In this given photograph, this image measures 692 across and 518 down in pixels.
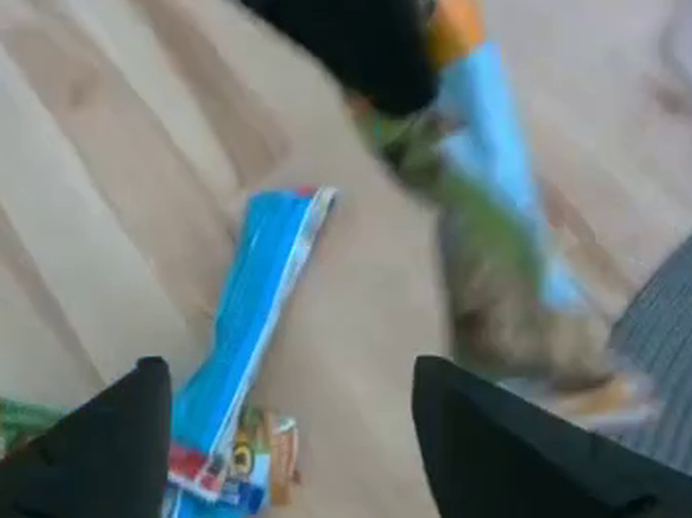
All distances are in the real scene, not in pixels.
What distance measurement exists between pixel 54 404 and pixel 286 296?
11.1 centimetres

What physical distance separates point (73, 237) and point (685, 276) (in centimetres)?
25.4

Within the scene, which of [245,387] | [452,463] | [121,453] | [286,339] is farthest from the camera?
[286,339]

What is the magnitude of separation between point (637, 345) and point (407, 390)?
0.085 meters

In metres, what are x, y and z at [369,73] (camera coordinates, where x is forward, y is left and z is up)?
(0.131, -0.004, 0.037)

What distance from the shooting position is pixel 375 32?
0.126m

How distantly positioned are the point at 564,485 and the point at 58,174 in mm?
289

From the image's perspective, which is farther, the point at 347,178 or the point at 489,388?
the point at 347,178

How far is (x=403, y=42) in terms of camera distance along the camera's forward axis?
12.7 cm

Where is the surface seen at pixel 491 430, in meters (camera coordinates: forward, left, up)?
(0.083, -0.018, -0.021)

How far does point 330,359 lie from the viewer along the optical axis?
260 millimetres

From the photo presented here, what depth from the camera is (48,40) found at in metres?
0.327

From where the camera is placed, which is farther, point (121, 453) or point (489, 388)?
point (489, 388)

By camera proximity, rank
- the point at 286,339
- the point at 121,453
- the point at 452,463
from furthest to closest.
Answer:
the point at 286,339 → the point at 452,463 → the point at 121,453

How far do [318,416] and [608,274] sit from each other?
0.408ft

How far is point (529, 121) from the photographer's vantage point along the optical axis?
290 millimetres

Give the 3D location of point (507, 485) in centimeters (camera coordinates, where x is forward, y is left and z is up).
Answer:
(8.0, -1.9, -2.7)

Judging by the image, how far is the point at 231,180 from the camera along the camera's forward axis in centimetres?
29.0

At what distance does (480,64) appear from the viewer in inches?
5.45

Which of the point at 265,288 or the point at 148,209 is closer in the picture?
the point at 265,288

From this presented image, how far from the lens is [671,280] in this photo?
0.262 meters

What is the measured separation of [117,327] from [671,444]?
0.713 ft

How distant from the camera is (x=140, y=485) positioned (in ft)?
0.258
